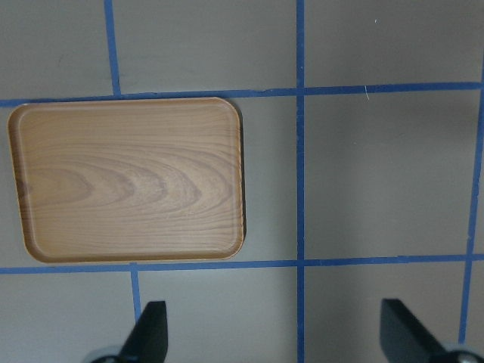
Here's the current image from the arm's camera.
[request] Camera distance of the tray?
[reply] I'd say 48.4 centimetres.
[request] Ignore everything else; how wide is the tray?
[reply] Probably around 31.1 centimetres.
